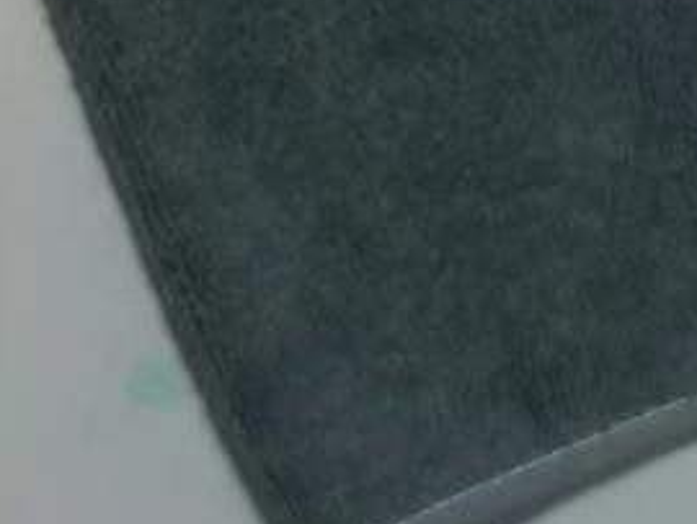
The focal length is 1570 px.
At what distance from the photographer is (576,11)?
0.950 feet

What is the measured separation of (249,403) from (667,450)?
81 millimetres

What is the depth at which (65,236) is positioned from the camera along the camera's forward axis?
0.277 m

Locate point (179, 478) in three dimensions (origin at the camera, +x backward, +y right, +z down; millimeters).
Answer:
(-278, -30, 38)

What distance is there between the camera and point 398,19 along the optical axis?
284mm

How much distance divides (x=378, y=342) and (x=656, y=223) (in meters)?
0.058

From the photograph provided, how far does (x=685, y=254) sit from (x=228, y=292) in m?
0.086

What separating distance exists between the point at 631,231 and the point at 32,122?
0.109 meters

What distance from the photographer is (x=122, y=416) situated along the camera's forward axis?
27.7 cm

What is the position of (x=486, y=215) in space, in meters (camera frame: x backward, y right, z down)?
(-0.285, 0.025, -0.008)

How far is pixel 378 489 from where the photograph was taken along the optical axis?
277 mm

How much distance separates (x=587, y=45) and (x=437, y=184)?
1.53 inches

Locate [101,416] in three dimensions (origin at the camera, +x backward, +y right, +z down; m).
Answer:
(-0.276, -0.043, 0.027)

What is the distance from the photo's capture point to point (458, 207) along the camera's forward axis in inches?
11.18

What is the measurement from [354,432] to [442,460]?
17 mm

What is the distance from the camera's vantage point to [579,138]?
289mm

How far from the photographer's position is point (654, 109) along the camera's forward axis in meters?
0.291

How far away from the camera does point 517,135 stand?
0.287 m
